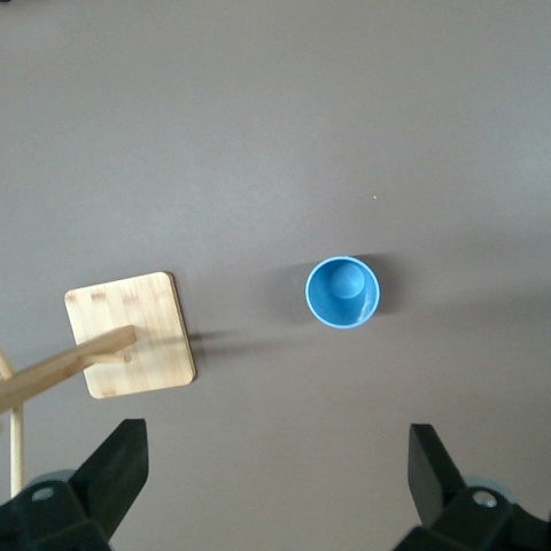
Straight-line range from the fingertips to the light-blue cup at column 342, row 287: 0.426 m.
